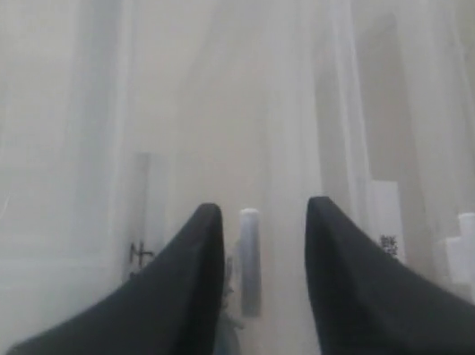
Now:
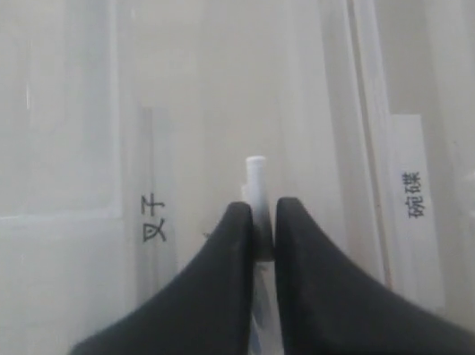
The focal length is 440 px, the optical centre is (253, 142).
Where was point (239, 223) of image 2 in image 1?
on the gripper
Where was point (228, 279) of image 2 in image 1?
on the gripper
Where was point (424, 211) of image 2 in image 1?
hidden
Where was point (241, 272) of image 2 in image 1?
on the gripper
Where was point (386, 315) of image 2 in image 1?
on the gripper
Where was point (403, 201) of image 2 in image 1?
hidden
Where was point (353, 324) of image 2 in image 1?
on the gripper
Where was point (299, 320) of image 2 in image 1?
on the gripper
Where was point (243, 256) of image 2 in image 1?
on the gripper
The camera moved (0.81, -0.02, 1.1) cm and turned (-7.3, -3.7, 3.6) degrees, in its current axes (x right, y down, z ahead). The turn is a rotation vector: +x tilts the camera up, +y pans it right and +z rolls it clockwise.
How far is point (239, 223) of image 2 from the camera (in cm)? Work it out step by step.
Match in image 1: it moves with the camera, so can't triangulate
Depth by eye ≈ 10.5 cm
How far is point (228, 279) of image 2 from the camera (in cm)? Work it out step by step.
Match in image 1: it moves with the camera, so can't triangulate
Depth by eye ≈ 7.8 cm
